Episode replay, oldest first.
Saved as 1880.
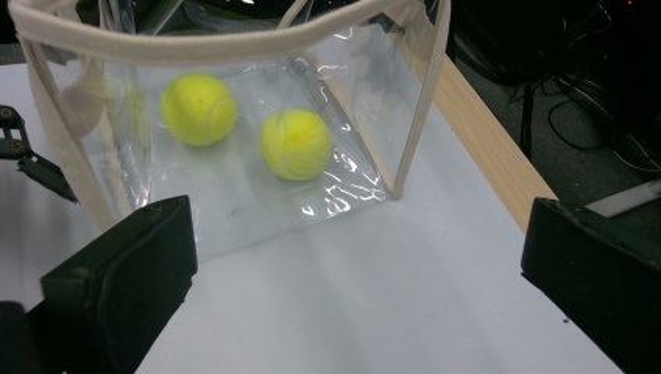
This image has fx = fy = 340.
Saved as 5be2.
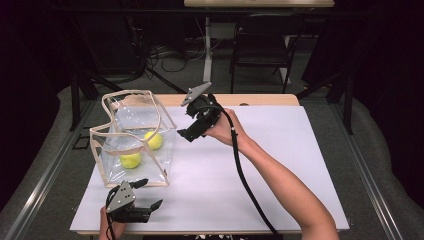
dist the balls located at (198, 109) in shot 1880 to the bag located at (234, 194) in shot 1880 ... 8.2 cm
